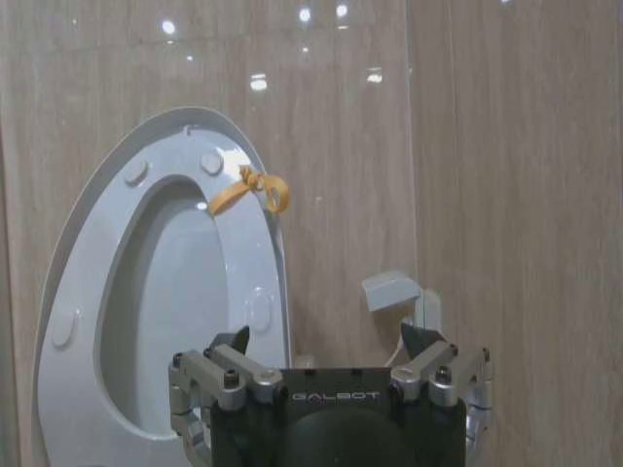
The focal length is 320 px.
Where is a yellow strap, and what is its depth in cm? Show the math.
Position in the image: (254, 180)
Opposite edges: (222, 191), (288, 189)
Size in pixels = √((288 − 222)² + (191 − 189)²) = 66 px
True size ≈ 10.5 cm
Depth = focal length × true size ÷ size in pixels = 320 × 10.5 ÷ 66 = 50.9 cm
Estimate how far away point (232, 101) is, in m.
0.813
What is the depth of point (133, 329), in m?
0.506
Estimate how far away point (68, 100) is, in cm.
82.6
